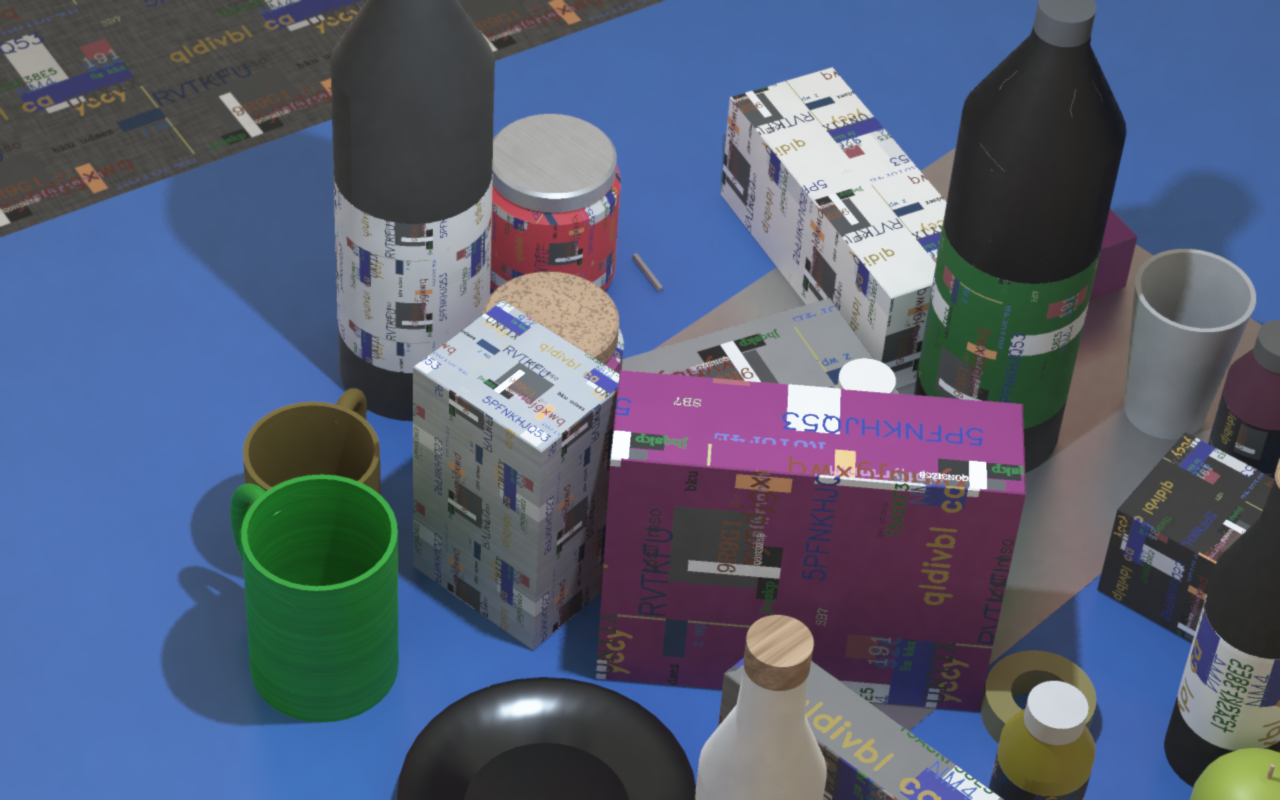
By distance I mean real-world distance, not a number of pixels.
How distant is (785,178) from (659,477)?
0.356 metres

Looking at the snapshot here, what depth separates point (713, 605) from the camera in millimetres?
1524

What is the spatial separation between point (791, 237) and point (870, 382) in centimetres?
25.2

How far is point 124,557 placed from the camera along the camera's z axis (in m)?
1.617

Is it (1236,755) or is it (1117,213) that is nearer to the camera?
(1236,755)

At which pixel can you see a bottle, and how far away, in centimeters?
(1025, 227), 155.5 centimeters

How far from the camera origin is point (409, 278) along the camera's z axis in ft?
5.316

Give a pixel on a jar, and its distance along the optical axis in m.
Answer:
(554, 200), 1.705 m

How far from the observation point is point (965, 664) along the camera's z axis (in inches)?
60.79

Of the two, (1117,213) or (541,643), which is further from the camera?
(1117,213)

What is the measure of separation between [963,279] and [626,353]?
0.241 m

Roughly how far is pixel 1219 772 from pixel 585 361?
38.6 cm

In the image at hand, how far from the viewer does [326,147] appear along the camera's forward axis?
73.51 inches

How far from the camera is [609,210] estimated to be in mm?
1732

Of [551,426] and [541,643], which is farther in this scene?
[541,643]

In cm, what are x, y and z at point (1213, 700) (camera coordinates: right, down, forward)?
(29.4, 15.4, 149.5)

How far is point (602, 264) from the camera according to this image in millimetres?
1759

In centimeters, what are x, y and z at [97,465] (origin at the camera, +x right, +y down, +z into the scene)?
(-30.9, 3.7, 166.5)

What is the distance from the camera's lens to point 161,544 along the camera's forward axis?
5.333 ft
